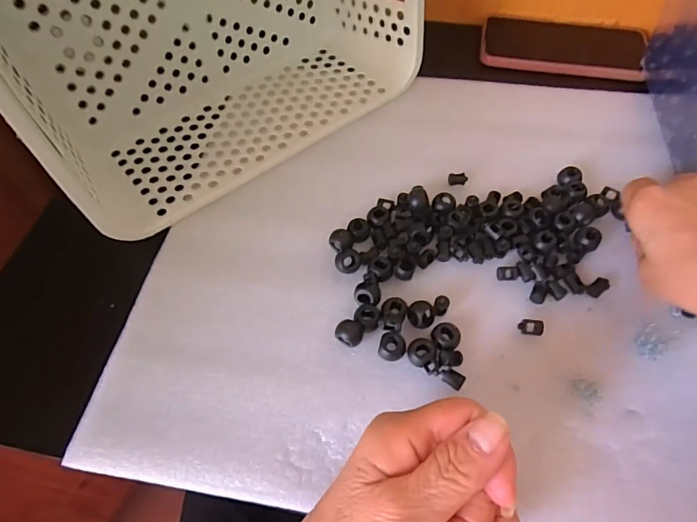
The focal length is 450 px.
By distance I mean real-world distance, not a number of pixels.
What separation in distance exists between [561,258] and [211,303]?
0.246 m

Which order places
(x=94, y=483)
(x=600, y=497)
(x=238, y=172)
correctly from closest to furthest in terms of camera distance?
1. (x=600, y=497)
2. (x=238, y=172)
3. (x=94, y=483)

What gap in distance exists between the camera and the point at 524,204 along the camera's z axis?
33.7 centimetres

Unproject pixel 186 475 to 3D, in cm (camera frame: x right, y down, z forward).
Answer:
(-9.0, 11.9, 25.1)

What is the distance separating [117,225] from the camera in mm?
326

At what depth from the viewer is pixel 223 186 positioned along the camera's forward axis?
36.0cm

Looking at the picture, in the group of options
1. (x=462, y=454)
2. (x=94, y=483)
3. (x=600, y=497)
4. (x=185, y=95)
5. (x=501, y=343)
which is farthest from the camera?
(x=94, y=483)

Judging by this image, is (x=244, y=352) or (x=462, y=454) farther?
(x=244, y=352)

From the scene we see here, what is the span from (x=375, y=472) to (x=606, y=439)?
0.154 meters

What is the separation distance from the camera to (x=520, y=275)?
30.9 cm

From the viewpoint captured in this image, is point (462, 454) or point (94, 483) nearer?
point (462, 454)

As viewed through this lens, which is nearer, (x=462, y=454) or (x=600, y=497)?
(x=462, y=454)

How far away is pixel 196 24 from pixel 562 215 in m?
0.332

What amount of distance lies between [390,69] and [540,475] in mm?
353

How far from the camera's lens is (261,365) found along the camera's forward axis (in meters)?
0.285

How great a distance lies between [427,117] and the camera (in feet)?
1.313

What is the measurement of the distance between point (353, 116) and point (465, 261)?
0.566 feet

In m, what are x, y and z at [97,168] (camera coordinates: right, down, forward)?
(-0.203, -0.075, 0.364)

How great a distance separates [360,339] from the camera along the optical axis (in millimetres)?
283

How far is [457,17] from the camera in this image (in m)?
0.483

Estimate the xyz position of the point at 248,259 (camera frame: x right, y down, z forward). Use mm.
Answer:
(-73, -1, 330)

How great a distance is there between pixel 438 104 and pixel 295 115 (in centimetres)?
13.0

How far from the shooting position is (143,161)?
37.9 centimetres
